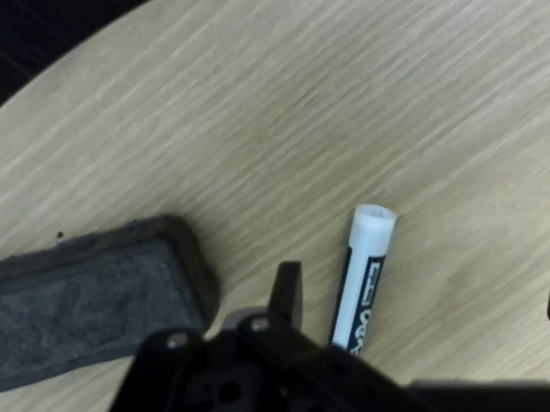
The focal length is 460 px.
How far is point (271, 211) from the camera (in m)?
0.21
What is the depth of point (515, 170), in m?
0.21
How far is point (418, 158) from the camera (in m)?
0.20
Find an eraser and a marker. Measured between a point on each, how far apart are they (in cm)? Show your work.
Eraser: at (63, 314), depth ≈ 18.6 cm
Marker: at (365, 271), depth ≈ 20.1 cm
Gap in the image plane ≈ 12.3 cm
Depth gap = 20.1 − 18.6 = 1.5 cm
Distance = √(gap in the image plane² + depth gap²) = √(12.3² + 1.5²) = 12.4 cm
